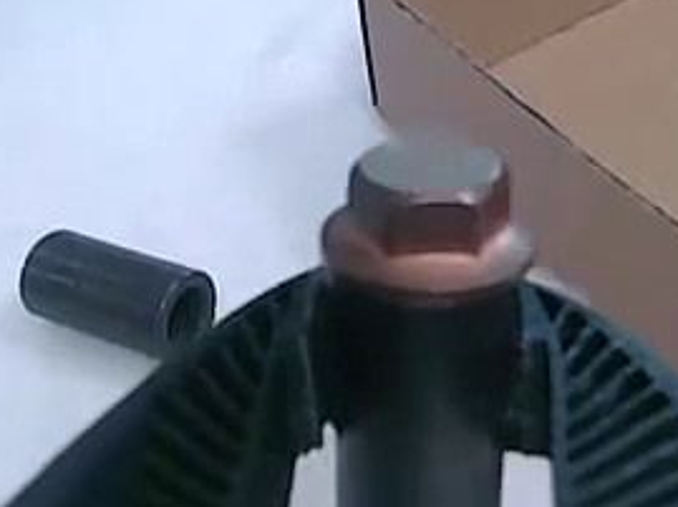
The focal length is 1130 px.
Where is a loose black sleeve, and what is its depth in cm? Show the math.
Location: (114, 288)
Opposite edges: (102, 339), (132, 250)
Size in the image = sqrt((132 - 102)^2 + (339 - 250)^2) = 94 px
Physical size: about 1.8 cm
Distance from the camera = focal length * physical size / size in the image = 1130 * 1.8 / 94 = 21.6 cm
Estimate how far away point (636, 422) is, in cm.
10.2
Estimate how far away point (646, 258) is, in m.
0.196
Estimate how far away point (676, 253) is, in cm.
18.8
